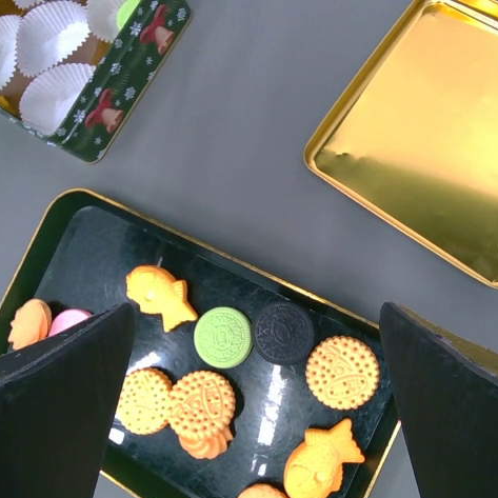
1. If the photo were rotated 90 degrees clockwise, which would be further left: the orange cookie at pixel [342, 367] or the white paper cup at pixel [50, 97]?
The orange cookie.
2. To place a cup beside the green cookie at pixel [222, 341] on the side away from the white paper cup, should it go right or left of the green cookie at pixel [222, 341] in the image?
Right.
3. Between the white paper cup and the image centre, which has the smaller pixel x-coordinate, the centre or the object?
The object.
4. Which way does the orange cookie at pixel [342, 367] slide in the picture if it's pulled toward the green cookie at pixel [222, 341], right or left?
Left.
